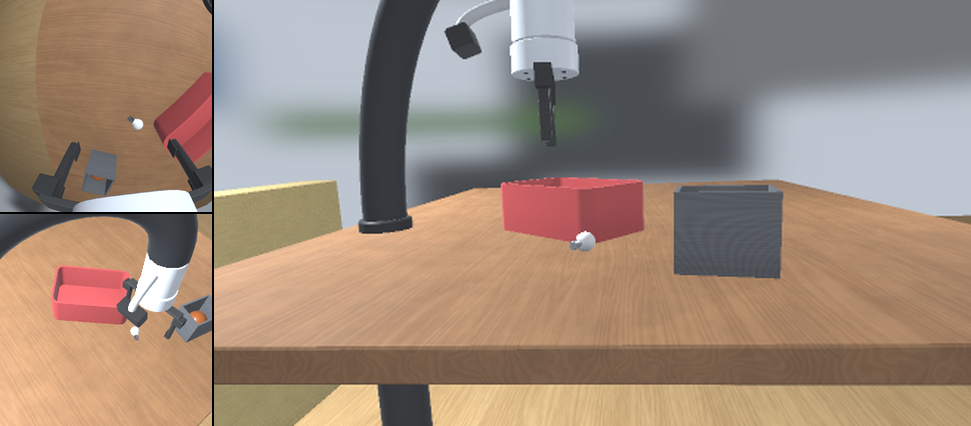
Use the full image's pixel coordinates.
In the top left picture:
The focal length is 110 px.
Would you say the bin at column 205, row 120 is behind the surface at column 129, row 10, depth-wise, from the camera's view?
yes
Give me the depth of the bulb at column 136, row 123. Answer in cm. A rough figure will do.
Around 24cm.
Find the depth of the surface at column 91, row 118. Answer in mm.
276mm or so.
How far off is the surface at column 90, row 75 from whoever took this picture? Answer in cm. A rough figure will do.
It's 24cm away.
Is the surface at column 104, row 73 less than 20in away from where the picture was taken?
yes
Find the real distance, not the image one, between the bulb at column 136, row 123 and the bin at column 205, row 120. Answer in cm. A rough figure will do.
My estimate is 22cm.
